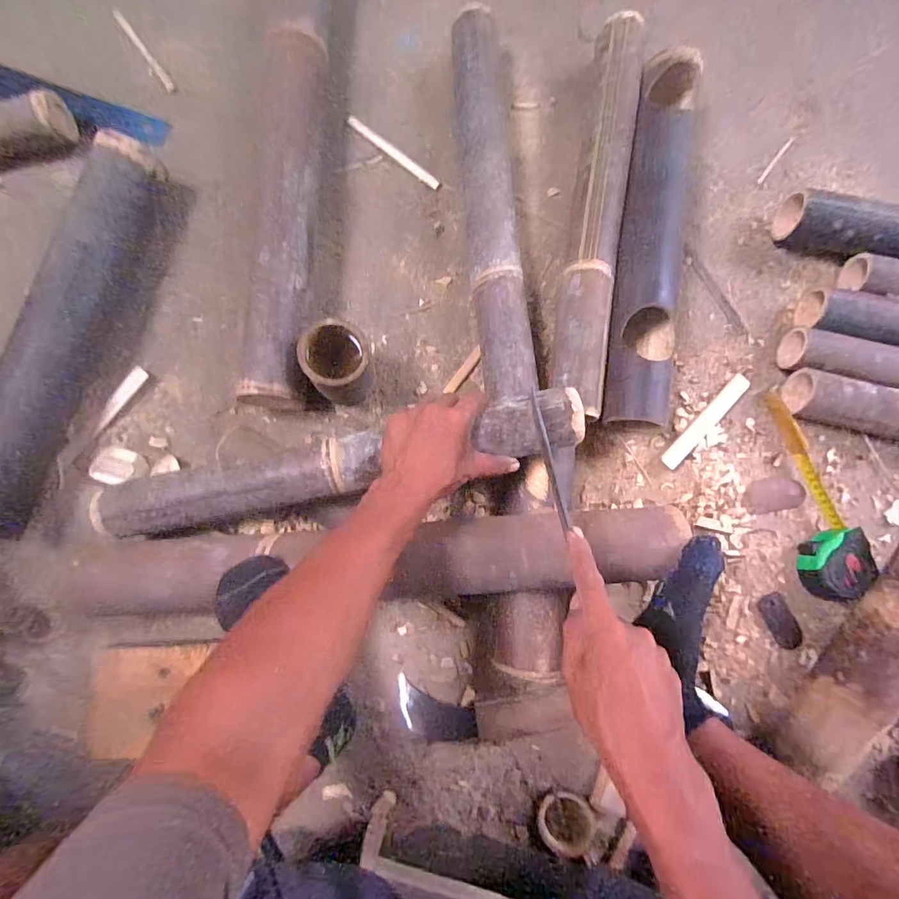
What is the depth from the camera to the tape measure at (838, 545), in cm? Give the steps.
Edges: (776, 392), (847, 603)
Actual size parallel to the image plane ~ 27.9 cm
Size in pixels = sqrt((847 - 776)**2 + (603 - 392)**2) = 223 px
Focal length ~ 450 px
Distance = focal length * actual size / size in pixels = 450 * 27.9 / 223 = 56.3 cm
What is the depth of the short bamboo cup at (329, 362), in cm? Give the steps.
Edges: (334, 319), (334, 404)
Actual size parallel to the image plane ~ 10.3 cm
Size in pixels = 404 - 319 = 85 px
Distance = focal length * actual size / size in pixels = 450 * 10.3 / 85 = 54.5 cm
